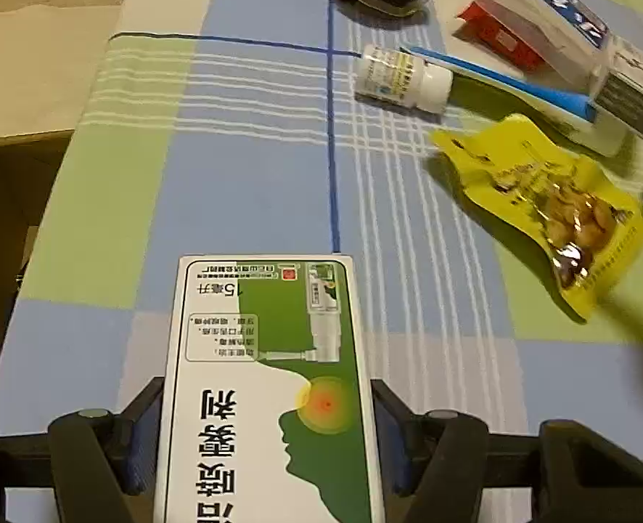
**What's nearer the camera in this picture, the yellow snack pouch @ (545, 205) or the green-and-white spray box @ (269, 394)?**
green-and-white spray box

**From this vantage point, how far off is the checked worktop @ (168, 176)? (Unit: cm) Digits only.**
22.5

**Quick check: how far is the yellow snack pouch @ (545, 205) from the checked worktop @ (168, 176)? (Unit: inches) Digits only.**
6.6

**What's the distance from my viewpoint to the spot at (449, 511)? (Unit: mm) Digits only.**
70

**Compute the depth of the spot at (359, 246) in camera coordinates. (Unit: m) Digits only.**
0.219

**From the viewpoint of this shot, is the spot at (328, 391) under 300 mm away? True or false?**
True.

